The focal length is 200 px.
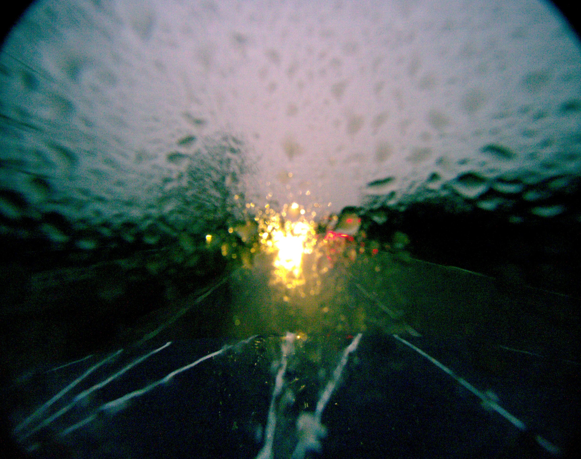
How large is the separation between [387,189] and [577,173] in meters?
24.4

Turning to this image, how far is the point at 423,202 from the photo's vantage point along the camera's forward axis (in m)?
17.0

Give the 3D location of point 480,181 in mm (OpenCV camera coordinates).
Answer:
(10584, -2802, 11436)

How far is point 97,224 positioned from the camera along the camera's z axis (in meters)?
8.79

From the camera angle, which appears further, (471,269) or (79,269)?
(79,269)

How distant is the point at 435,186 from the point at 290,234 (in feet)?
49.1

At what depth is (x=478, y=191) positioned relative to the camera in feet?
40.5

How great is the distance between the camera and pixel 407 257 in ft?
35.3

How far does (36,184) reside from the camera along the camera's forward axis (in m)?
5.28

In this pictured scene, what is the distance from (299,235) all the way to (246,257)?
14059mm

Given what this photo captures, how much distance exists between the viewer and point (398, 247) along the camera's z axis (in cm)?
1688

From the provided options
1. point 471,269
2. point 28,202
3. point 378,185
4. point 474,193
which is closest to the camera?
point 28,202

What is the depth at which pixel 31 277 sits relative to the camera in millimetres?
13291

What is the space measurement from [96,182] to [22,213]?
7.56 feet

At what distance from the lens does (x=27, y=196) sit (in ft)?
16.1

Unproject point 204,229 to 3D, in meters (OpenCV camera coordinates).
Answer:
(-7.66, -0.17, 17.88)

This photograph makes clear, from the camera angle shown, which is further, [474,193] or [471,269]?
[474,193]

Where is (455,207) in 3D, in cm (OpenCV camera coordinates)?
(1143, -172, 1423)

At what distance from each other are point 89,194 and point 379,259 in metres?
12.7

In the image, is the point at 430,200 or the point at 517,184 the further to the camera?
the point at 430,200

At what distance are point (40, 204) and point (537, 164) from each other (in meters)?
17.8

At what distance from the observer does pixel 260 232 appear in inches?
1460

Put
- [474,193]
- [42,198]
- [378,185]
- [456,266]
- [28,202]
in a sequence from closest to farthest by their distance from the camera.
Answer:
[28,202]
[42,198]
[456,266]
[474,193]
[378,185]
